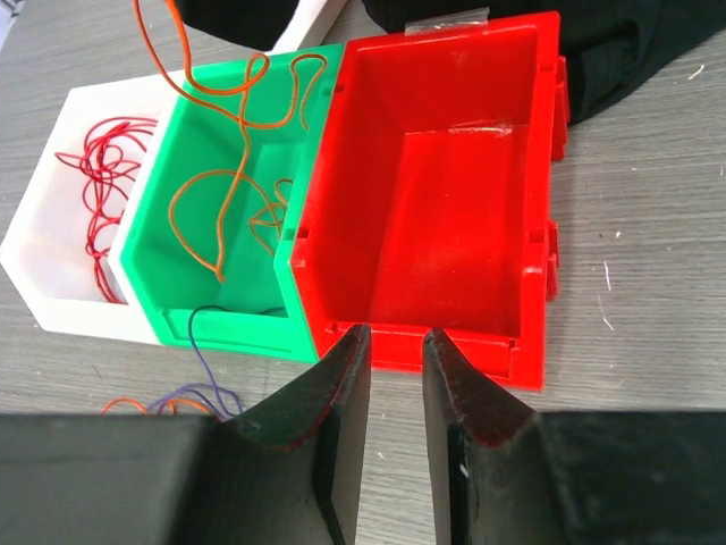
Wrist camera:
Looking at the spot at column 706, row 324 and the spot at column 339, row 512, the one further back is the spot at column 706, row 324.
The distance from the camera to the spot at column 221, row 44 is 476 mm.
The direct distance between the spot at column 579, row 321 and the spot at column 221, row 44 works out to 412 mm.
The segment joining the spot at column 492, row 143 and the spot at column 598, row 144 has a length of 64 mm.
